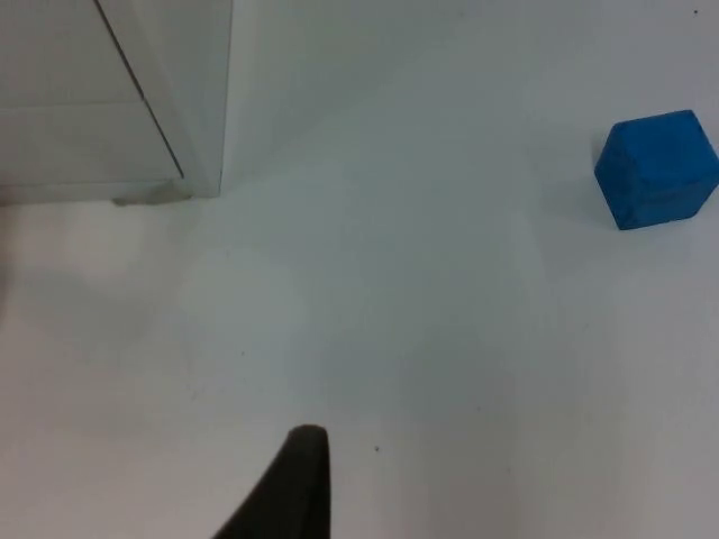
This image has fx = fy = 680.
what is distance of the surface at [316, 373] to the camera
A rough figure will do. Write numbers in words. forty-one centimetres
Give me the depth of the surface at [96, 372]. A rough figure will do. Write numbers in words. forty-two centimetres
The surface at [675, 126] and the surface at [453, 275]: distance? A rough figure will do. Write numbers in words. sixteen centimetres
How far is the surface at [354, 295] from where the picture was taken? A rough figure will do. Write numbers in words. forty-three centimetres
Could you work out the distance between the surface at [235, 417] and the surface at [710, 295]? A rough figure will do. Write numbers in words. thirty centimetres
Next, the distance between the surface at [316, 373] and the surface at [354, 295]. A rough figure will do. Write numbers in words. six centimetres
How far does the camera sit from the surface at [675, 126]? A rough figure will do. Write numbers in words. forty-one centimetres
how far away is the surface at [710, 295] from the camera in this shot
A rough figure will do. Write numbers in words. forty-two centimetres
